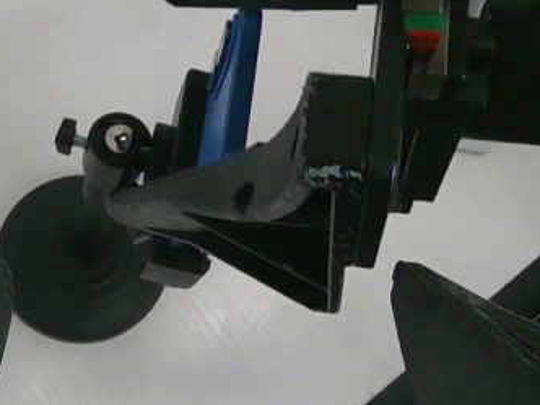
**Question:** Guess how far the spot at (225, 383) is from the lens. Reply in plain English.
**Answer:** The camera is separated from the spot at (225, 383) by 419 millimeters.

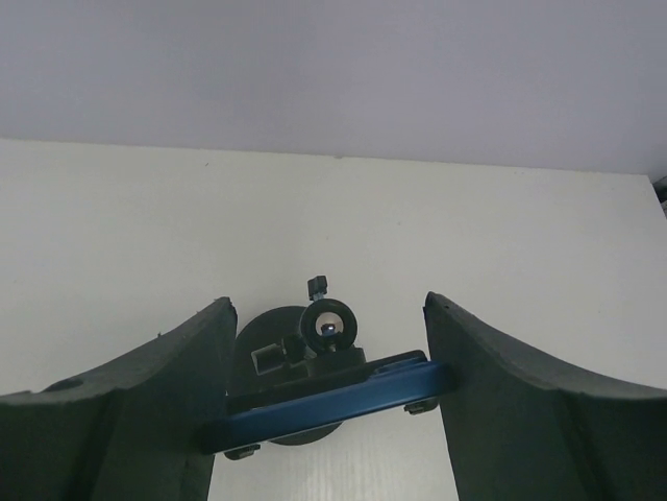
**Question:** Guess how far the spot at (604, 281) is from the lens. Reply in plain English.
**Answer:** The camera is separated from the spot at (604, 281) by 440 millimeters.

